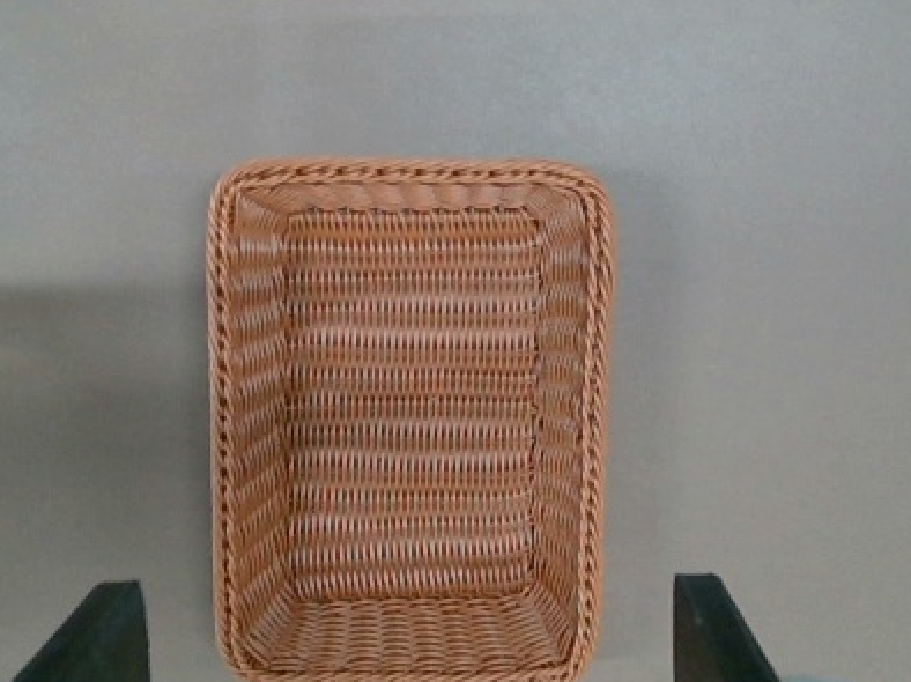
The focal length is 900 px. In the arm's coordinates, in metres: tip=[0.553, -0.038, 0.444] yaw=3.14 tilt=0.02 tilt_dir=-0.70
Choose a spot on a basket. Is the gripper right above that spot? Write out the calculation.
Basket: at (410, 308)
Where the gripper would land: (457, 288)
Error right in the picture ≈ -0.032 m
Error up in the picture ≈ -0.014 m
Picture right, in the arm's axes = (cos(yaw), sin(yaw)) = (cos(3.14), sin(3.14)) = (-1.000, 0.002)
Picture up, in the arm's axes = (-sin(yaw), cos(yaw)) = (-0.002, -1.000)
Move = error right · picture right + error up · picture up = -0.032 · (-1.000, 0.002) + (-0.014) · (-0.002, -1.000) = (0.032, 0.014) m
New position = tip + move = (0.553, -0.038) + (0.032, 0.014) = (0.585, -0.024) m
Length of the move = √(0.032² + 0.014²) = 0.035 m
Lined up (within 0.02 m)? 0.035 ≥ 0.02, so no
